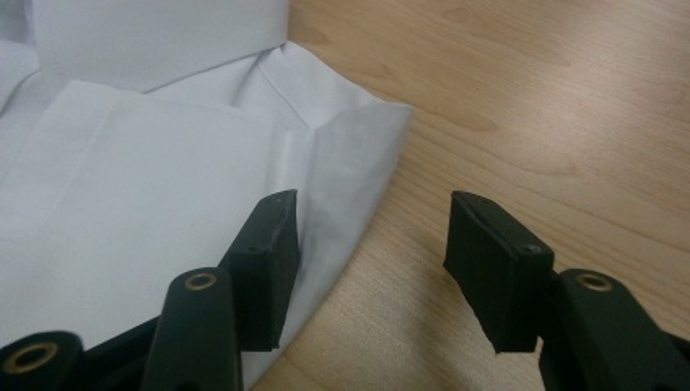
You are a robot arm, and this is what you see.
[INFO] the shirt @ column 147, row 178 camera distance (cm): 10
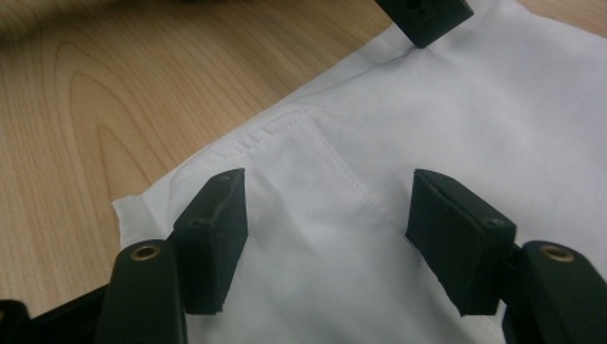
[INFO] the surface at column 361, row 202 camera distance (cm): 11
